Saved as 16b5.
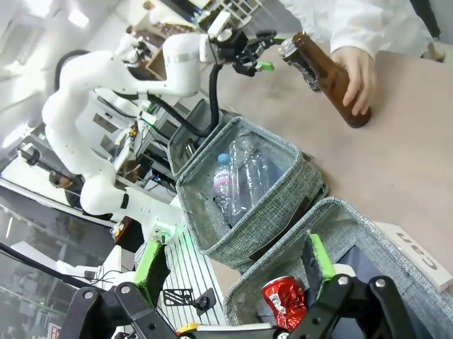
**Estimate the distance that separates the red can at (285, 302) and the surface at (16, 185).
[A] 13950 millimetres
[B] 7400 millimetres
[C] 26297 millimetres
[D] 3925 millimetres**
[D]

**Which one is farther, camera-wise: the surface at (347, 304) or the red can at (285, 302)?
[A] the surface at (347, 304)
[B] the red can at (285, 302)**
[B]

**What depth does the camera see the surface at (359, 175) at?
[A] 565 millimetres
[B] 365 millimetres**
[B]

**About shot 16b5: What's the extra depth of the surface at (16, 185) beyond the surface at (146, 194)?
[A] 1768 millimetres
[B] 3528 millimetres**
[A]

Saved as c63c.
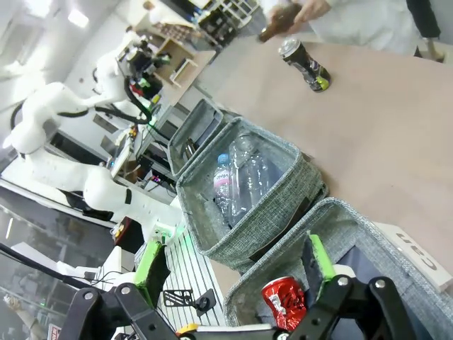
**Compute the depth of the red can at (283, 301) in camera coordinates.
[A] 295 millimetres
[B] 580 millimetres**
[A]

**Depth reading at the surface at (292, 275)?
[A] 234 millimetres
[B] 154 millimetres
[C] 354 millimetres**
[C]

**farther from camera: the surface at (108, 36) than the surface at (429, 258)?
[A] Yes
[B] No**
[A]

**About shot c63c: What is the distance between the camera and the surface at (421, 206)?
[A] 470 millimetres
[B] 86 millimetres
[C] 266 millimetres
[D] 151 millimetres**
[C]

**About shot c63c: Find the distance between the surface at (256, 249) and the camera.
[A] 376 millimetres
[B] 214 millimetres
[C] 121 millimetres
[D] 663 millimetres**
[A]

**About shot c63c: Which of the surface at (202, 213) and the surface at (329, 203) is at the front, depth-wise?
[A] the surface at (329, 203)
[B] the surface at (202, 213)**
[A]

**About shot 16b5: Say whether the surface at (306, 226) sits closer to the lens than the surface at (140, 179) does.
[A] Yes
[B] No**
[A]

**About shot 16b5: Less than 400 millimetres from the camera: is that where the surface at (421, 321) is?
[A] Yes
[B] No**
[A]

